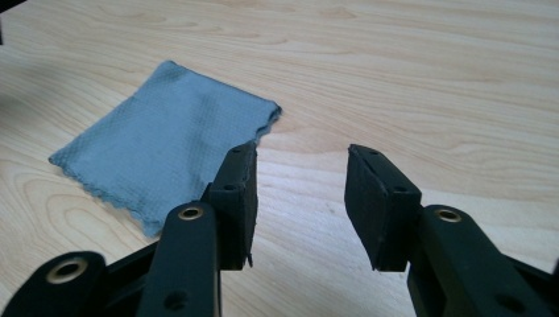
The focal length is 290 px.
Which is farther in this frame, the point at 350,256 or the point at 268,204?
the point at 268,204

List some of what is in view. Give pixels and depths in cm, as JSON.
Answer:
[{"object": "cloth", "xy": [164, 139], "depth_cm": 20.9}]

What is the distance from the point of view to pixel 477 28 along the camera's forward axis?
0.823 ft

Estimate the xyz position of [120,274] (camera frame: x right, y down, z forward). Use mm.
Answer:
(-36, 26, 65)

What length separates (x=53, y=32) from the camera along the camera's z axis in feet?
1.190

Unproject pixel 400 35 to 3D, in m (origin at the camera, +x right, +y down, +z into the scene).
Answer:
(0.110, -0.112, 0.260)

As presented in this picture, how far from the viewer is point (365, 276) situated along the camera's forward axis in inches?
5.39

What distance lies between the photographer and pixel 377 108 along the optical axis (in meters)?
0.205

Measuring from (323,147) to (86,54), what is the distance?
29.2 centimetres

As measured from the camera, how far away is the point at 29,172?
0.692 feet

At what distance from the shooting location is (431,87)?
8.33 inches

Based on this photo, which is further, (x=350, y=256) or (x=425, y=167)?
(x=425, y=167)

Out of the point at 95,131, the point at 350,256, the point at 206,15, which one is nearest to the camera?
the point at 350,256

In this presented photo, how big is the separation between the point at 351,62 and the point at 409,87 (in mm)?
54

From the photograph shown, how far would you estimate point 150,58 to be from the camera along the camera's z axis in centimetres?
29.0

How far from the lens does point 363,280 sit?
0.136m

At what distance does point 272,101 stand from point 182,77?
90 millimetres

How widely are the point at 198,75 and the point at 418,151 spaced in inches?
7.21
